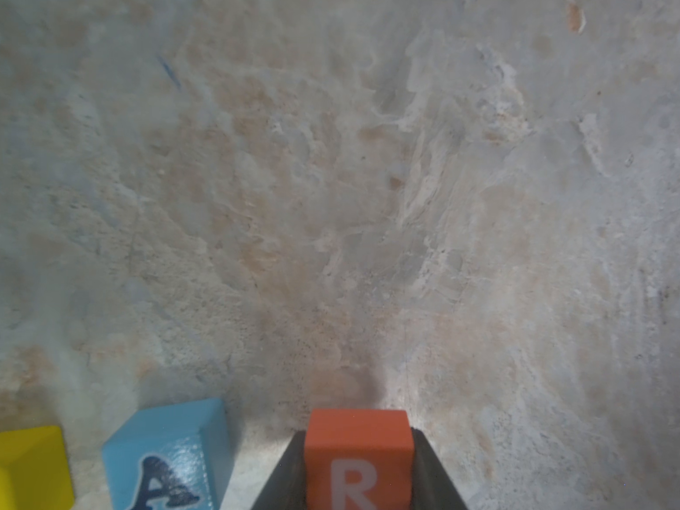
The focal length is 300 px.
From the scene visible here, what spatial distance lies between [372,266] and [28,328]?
10.9 centimetres

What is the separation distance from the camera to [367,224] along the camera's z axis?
0.102 metres

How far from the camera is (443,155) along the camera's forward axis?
0.102 metres

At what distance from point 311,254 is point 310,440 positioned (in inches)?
2.06

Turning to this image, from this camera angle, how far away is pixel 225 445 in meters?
0.102

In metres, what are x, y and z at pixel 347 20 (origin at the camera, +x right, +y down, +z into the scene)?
(0.003, -0.069, 0.097)

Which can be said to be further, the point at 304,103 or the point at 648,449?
the point at 648,449

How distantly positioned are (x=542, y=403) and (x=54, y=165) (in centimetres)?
18.7

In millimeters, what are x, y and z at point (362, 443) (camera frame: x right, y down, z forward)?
(6, 46, 75)

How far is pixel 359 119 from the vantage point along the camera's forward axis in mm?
99

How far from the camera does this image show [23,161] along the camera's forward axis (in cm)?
9.4

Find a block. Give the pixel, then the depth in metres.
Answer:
[167, 466], 0.089 metres

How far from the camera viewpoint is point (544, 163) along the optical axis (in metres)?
0.105

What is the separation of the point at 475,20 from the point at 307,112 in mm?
64

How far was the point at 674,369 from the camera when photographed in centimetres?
11.7

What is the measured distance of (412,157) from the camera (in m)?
0.102

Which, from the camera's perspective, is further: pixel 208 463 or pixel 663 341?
pixel 663 341
